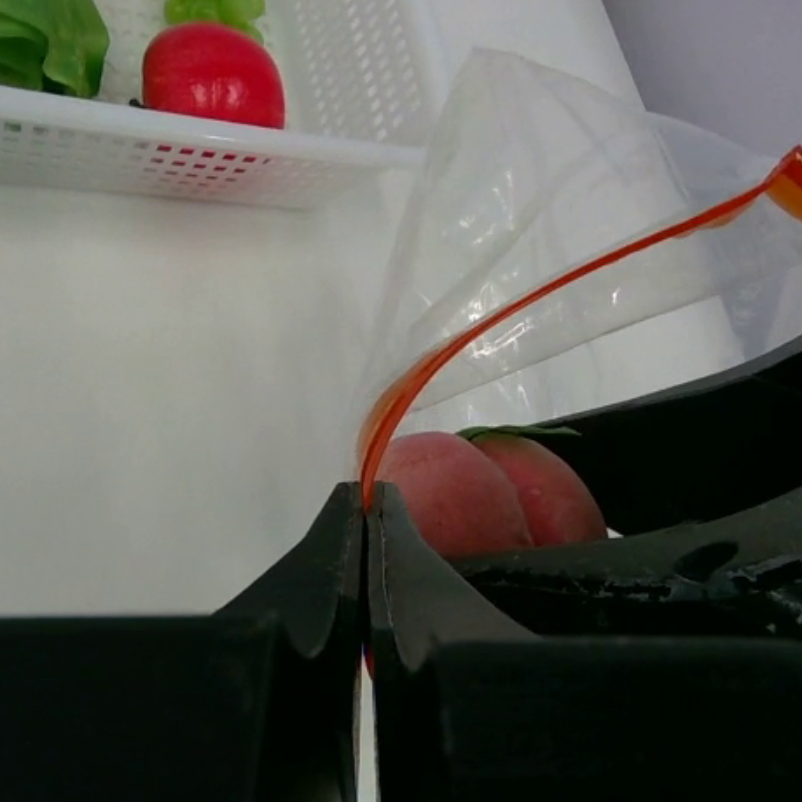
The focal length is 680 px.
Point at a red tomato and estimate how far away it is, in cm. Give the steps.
Position in the image: (207, 70)
Edges: (143, 60), (280, 81)
Size in the image = sqrt((280 - 143)^2 + (81 - 60)^2) = 139 px
True size ≈ 6.8 cm
Distance = focal length * true size / size in the image = 680 * 6.8 / 139 = 33.3 cm
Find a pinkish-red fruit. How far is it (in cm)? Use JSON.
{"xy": [556, 500], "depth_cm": 16.8}
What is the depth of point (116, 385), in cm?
34.0
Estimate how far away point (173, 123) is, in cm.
28.2
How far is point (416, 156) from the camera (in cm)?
34.6
